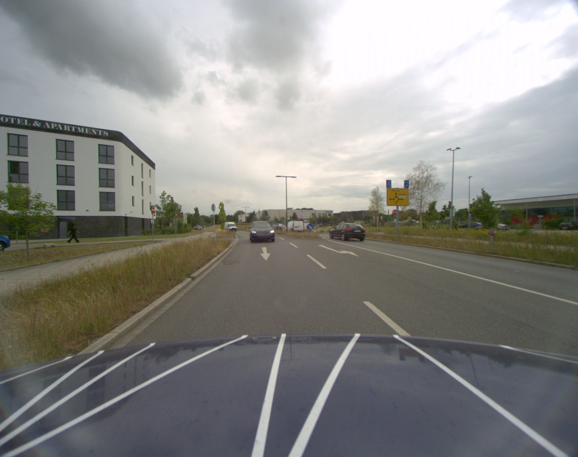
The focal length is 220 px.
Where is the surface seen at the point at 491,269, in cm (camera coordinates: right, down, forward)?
(679, 137, 752)

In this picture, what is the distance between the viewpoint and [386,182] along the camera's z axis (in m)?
17.1

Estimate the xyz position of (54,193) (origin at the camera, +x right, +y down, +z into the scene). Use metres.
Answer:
(-29.10, -4.35, 26.29)

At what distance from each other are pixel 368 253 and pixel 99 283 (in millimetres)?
10290

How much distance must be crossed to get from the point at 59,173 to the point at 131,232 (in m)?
10.8

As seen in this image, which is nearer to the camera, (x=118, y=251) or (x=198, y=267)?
(x=198, y=267)

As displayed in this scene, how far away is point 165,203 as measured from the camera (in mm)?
32399

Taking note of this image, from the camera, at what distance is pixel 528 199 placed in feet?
153

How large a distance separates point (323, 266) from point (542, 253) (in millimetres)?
8931

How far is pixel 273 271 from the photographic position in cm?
738

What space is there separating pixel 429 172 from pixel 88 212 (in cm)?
4147

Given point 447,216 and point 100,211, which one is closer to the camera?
point 100,211

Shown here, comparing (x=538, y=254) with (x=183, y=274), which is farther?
(x=538, y=254)

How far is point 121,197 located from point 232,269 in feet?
102

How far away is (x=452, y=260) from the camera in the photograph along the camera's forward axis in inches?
352

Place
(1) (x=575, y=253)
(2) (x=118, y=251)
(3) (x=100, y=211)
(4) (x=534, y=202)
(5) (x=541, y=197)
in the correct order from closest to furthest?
(1) (x=575, y=253) < (2) (x=118, y=251) < (3) (x=100, y=211) < (5) (x=541, y=197) < (4) (x=534, y=202)

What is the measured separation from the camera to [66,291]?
4.90 meters

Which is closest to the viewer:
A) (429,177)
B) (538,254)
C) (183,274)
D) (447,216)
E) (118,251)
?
(183,274)

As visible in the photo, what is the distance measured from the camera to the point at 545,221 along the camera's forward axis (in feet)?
133

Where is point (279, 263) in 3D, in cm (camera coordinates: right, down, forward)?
(-38, 139, 864)

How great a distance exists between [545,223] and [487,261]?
160 ft

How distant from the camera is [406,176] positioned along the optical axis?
24730mm

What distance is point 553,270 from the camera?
7.10 meters
